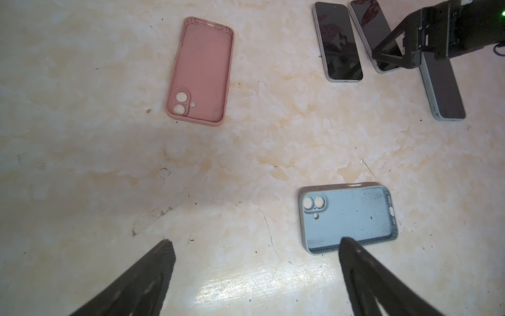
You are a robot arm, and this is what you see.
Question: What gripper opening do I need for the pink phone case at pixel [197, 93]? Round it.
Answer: 0.08 metres.

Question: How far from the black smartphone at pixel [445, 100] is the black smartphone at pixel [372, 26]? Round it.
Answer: 0.19 metres.

